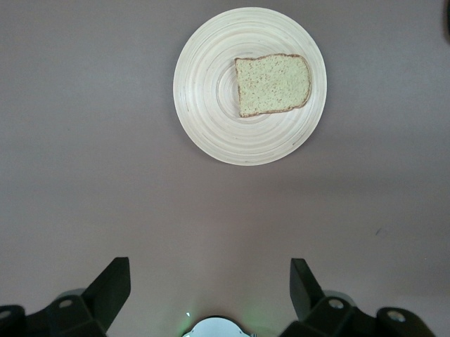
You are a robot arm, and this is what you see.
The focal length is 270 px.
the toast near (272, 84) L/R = right
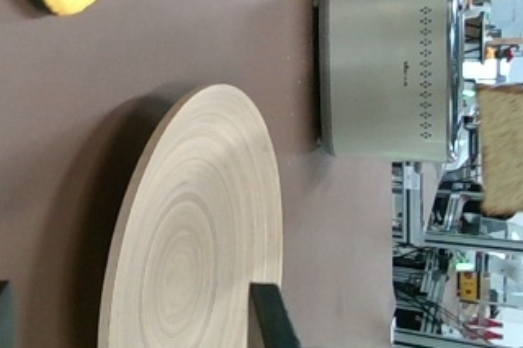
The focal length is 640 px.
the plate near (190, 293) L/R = right
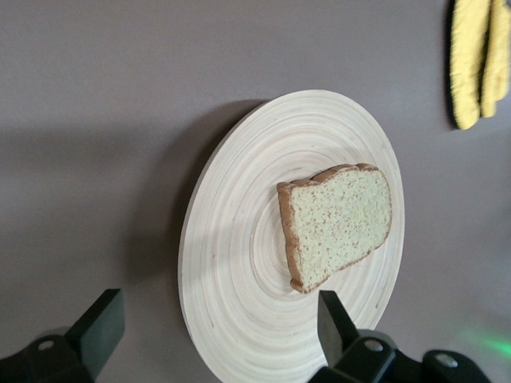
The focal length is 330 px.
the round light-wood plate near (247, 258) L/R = right
